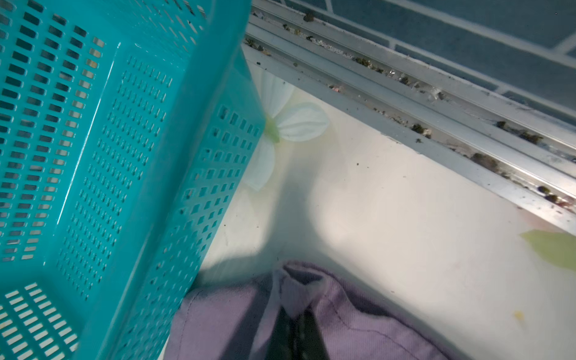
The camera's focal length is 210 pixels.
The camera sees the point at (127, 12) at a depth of 6.6 inches.
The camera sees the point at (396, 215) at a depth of 5.6 inches.
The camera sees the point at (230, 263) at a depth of 7.2 inches.
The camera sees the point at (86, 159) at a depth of 9.6 inches.
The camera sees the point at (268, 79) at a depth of 7.0 inches.
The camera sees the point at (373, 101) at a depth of 6.9 inches.
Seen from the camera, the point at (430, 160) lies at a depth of 5.4 inches.
